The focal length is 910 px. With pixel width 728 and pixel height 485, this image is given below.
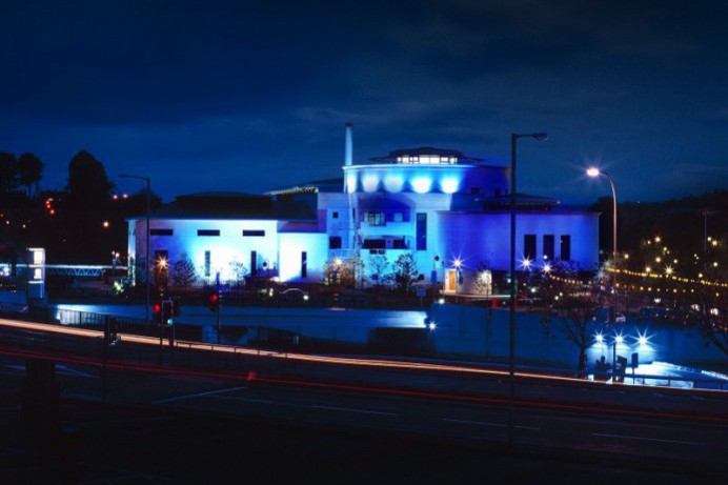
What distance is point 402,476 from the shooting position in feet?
58.9

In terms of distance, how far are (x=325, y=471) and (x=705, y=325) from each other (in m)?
32.3

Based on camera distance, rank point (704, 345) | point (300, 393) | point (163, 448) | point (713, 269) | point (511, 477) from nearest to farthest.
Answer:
1. point (511, 477)
2. point (163, 448)
3. point (300, 393)
4. point (704, 345)
5. point (713, 269)

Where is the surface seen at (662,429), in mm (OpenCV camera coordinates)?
(8788, 5517, 26703)

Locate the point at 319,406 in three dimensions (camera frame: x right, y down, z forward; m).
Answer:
(-1.51, 5.53, 30.55)

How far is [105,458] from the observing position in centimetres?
1964

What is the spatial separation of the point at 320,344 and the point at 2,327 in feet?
74.1

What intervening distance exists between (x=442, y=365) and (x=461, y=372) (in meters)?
5.66

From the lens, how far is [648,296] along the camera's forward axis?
66750mm

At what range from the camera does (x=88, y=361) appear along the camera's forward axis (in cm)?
4362

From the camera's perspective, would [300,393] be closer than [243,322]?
Yes

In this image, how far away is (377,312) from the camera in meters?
69.6

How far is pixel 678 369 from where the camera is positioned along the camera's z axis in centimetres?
4781

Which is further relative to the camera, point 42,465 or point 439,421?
point 439,421

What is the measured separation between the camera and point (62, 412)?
27.2m

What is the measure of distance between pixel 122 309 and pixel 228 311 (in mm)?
7921

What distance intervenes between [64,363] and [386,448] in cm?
2758

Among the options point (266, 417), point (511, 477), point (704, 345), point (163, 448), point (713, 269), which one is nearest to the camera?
point (511, 477)

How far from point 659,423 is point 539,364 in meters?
29.3

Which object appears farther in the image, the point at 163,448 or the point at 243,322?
the point at 243,322

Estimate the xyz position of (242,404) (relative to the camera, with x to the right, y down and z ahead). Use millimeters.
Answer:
(-4196, 5595, 31297)

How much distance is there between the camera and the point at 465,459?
19.7 metres

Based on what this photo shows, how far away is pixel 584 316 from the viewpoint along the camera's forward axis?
54.4 metres
